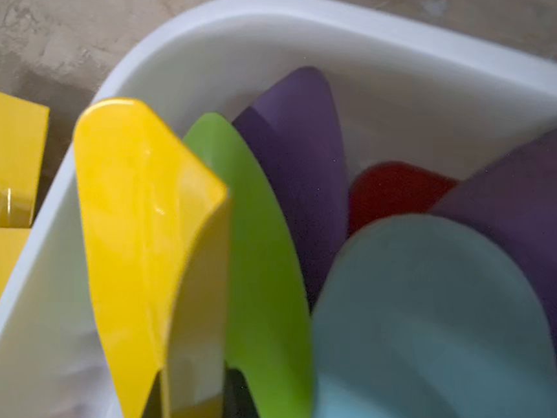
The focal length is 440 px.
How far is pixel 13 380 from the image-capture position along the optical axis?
0.126 metres

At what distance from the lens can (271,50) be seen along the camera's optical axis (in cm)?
11.8

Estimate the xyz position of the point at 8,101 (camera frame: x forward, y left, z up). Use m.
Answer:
(0.177, 0.123, 0.045)

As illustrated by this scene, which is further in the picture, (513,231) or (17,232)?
(17,232)

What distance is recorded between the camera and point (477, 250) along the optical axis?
0.345ft

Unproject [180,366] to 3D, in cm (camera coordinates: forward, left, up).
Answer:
(7.2, 1.6, -2.3)

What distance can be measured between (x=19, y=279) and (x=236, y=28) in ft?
0.288

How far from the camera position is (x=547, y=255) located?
0.334ft

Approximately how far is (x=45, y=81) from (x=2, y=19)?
0.166 ft

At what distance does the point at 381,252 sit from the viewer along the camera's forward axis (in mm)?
114

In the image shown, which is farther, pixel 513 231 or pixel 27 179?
pixel 27 179

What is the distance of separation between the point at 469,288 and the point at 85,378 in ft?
0.417

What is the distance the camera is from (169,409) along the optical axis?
0.071 meters

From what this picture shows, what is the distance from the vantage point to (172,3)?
0.185m

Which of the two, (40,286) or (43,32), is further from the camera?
(43,32)

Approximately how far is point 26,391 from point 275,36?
0.409 ft

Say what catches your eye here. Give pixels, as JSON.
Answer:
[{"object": "yellow shovel", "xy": [142, 220]}]

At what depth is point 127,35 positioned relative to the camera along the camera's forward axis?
7.44 inches
